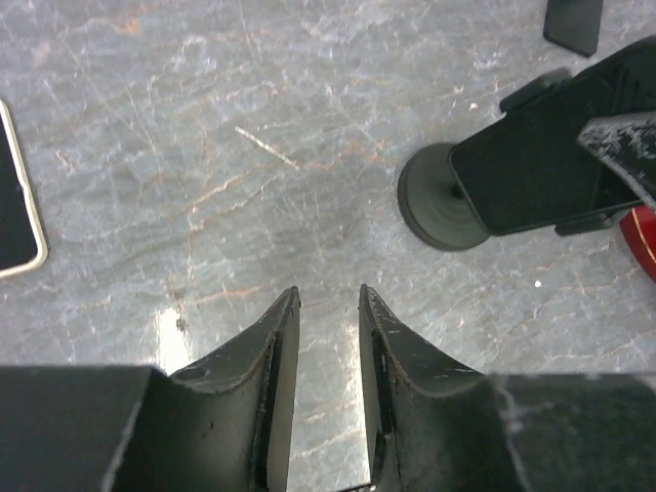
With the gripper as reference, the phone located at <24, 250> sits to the left.
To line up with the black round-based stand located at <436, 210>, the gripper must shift right.
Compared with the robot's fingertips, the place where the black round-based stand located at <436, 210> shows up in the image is higher.
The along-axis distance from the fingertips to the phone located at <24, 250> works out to 0.12 m.
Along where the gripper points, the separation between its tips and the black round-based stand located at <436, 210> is 0.20 m.
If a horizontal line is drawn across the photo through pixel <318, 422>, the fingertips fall above it.
